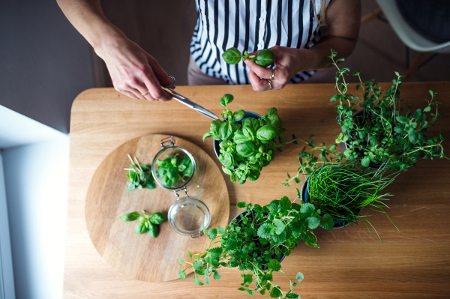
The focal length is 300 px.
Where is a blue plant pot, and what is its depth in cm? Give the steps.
Pixel: (348, 144)
Opposite edges: (353, 115), (369, 167)
Apparent size = √((369 - 353)² + (167 - 115)²) = 54 px
Physical size ≈ 11.3 cm
Depth = focal length × physical size / apparent size = 300 × 11.3 / 54 = 62.8 cm
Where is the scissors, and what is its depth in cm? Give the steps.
Pixel: (187, 100)
Opposite edges: (161, 85), (218, 118)
Apparent size = √((218 - 161)² + (118 - 85)²) = 66 px
Physical size ≈ 13.6 cm
Depth = focal length × physical size / apparent size = 300 × 13.6 / 66 = 61.8 cm
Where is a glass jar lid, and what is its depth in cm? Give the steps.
Pixel: (189, 216)
Opposite edges: (169, 210), (209, 222)
Apparent size = √((209 - 169)² + (222 - 210)²) = 42 px
Physical size ≈ 9.3 cm
Depth = focal length × physical size / apparent size = 300 × 9.3 / 42 = 66.4 cm
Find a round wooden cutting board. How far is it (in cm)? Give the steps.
Pixel: (151, 201)
Opposite edges: (100, 253), (209, 157)
Apparent size = √((209 - 100)² + (253 - 157)²) = 145 px
Physical size ≈ 32.1 cm
Depth = focal length × physical size / apparent size = 300 × 32.1 / 145 = 66.4 cm
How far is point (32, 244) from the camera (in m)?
0.91
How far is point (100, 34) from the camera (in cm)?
60.1
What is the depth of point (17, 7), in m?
0.71
